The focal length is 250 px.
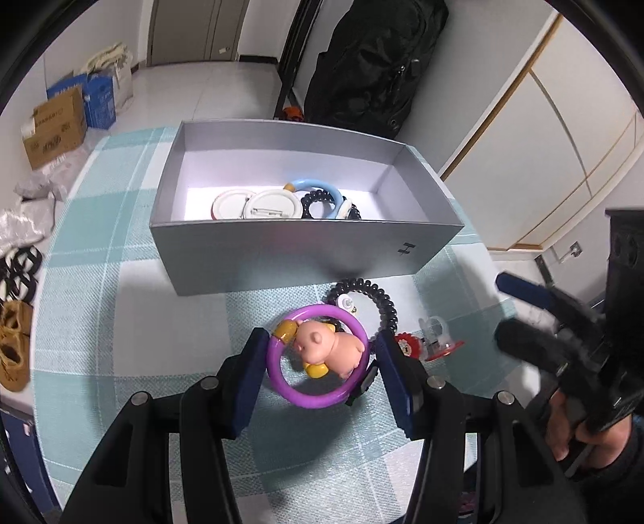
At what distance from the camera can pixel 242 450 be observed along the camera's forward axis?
99mm

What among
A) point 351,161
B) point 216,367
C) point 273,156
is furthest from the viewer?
point 351,161

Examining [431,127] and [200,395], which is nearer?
[200,395]

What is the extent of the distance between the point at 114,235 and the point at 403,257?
0.208m

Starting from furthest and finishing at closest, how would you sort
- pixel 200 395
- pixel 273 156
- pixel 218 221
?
pixel 273 156 → pixel 218 221 → pixel 200 395

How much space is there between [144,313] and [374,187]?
21.8 cm

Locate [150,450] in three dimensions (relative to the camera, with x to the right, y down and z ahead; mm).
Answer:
(-48, 49, 44)

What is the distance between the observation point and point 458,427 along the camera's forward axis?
5.3 cm

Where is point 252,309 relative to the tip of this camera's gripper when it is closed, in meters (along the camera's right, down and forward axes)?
(-0.041, -0.014, 0.011)

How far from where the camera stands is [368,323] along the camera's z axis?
0.161 m

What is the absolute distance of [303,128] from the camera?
0.157m

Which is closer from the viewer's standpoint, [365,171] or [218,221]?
[218,221]

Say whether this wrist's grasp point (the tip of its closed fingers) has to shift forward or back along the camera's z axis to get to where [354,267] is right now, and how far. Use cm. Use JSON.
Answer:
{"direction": "forward", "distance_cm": 2.4}

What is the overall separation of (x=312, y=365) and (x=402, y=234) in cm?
8.5

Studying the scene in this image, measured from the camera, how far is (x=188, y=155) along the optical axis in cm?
14.4

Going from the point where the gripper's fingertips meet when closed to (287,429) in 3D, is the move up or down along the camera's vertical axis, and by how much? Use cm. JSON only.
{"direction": "down", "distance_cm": 4.7}

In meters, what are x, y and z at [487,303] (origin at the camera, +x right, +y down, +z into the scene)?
(0.167, 0.029, 0.209)

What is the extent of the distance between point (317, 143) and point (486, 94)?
344mm

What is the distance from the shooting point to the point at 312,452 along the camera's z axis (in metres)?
0.109

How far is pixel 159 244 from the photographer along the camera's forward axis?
0.090m

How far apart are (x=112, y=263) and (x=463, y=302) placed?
0.922 ft

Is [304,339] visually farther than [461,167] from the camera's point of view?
No

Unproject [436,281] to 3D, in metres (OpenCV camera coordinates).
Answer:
(0.101, 0.006, 0.200)

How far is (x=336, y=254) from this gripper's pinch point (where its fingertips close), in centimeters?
4.7

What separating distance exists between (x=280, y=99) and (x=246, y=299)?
1032 millimetres

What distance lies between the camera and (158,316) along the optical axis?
12.0 centimetres

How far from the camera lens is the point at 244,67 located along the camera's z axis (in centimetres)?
144.1
